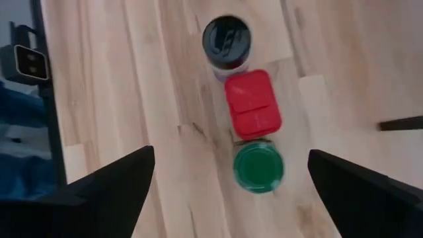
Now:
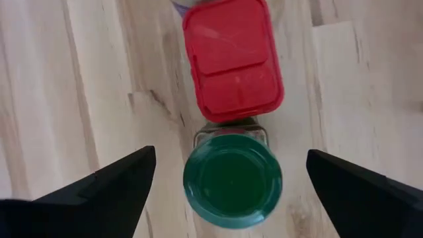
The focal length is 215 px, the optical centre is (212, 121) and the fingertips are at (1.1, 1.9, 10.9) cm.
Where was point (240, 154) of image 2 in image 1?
[261, 152]
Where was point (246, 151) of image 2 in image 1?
[264, 150]
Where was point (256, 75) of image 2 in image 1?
[266, 112]
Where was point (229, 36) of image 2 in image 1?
[249, 92]
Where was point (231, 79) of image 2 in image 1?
[253, 115]
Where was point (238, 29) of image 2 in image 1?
[255, 88]
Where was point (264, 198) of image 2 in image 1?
[277, 173]
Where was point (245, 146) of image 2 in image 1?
[264, 147]
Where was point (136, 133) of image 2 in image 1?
[183, 153]
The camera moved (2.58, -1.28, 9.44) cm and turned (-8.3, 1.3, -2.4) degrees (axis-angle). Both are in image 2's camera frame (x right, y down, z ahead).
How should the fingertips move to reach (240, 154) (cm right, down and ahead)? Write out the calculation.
Same point in image 1: (261, 152)
Lens distortion: small
Corrected for the turn = (261, 152) rotated by (8.3, -1.3, 2.4) degrees = (255, 122)
Shift in y = 122 - 154 = -32 px
Pixels from centre = 122 - 121 = 1 px
Depth = (focal length · move down - pixels from centre · move ahead) / shift = (215 · (-1.28) - 1 · 9.44) / (-32) = (-275.2 - 9.44) / (-32) = -284.64 / (-32) = 8.9 cm
Right of the camera = (x - centre x) · depth / focal length = (240 - 212) · 8.9 / 215 = 1.2 cm
Down from the camera = (y - centre y) · depth / focal length = (154 - 121) · 8.9 / 215 = 1.4 cm
Offset = (right, down, depth) - fingertips = (1.2, 1.4, 8.9) - (1.1, 1.9, 10.9) = (0.1, -0.5, -2.0) cm
Would closing now pinch that exact spot? maybe
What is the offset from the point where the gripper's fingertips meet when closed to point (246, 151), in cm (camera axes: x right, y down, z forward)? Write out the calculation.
Same point in image 1: (264, 150)
Lens distortion: small
Corrected for the turn = (264, 150) rotated by (8.3, -1.3, 2.4) degrees = (258, 121)
Shift in y = 121 - 151 = -30 px
Pixels from centre = 121 - 121 = 0 px
Depth = (focal length · move down - pixels from centre · move ahead) / shift = (215 · (-1.28) - 0 · 9.44) / (-30) = (-275.2 - 0) / (-30) = -275.2 / (-30) = 9.2 cm
Right of the camera = (x - centre x) · depth / focal length = (246 - 212) · 9.2 / 215 = 1.5 cm
Down from the camera = (y - centre y) · depth / focal length = (151 - 121) · 9.2 / 215 = 1.3 cm
Offset = (right, down, depth) - fingertips = (1.5, 1.3, 9.2) - (1.1, 1.9, 10.9) = (0.4, -0.6, -1.7) cm
Would closing now pinch that exact spot? maybe
